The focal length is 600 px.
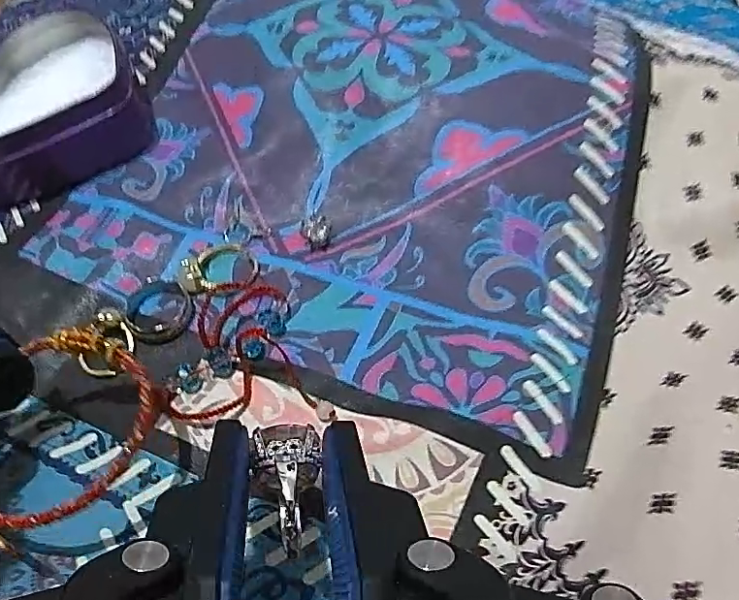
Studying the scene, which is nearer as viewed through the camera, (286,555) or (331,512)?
(331,512)

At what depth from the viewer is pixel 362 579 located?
0.076m

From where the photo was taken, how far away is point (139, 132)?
0.216 meters

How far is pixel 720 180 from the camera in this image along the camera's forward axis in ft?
0.597

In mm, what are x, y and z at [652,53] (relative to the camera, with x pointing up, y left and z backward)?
(97, -118, -210)

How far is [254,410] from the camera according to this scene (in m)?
0.158

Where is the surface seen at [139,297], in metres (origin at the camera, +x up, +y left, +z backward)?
(0.001, 0.073, -0.182)

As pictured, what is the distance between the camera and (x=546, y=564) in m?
0.130

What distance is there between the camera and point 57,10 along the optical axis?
271 millimetres

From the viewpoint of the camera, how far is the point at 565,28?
0.744ft

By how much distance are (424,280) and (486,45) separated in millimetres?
103

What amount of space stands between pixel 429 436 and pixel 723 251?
0.120 m

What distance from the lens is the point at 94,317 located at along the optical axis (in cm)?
17.7

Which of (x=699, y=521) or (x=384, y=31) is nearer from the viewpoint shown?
(x=699, y=521)

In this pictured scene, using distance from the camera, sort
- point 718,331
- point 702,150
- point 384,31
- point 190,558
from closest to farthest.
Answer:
point 190,558 → point 718,331 → point 702,150 → point 384,31

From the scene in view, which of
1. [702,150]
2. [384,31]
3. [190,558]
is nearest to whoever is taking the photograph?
[190,558]

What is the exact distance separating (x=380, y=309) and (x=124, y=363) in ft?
0.258

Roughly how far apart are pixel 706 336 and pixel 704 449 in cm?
4.5

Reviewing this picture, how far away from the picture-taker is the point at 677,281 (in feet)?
0.585

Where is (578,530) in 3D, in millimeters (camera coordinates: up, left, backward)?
(-56, -53, -134)

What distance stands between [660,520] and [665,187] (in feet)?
0.384

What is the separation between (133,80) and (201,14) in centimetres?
7.0
